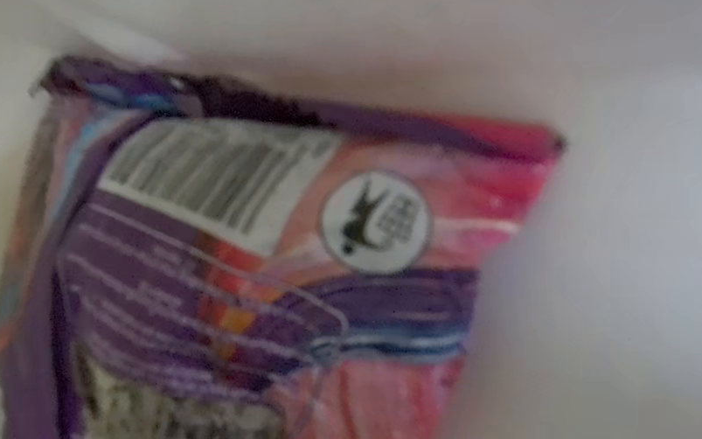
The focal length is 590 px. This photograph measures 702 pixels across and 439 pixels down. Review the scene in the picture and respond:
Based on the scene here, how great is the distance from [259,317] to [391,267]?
1.9cm

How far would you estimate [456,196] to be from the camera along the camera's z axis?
3.35 inches

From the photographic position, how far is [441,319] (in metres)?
0.085

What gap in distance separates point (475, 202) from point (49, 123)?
0.221 ft

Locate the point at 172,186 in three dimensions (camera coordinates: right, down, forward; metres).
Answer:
(-0.026, -0.004, 0.083)

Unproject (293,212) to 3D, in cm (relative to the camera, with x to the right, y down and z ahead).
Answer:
(-0.8, 0.0, 8.1)

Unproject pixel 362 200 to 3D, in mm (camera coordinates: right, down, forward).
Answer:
(1, -2, 82)

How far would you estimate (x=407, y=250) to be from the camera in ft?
0.272

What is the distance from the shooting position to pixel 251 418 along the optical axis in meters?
0.077

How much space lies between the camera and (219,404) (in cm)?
7.6

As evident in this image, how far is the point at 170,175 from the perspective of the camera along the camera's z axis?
8.4 centimetres

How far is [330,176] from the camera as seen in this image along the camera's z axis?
0.083 metres

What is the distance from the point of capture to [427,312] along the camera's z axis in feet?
0.275

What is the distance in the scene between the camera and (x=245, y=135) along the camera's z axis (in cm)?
8.7
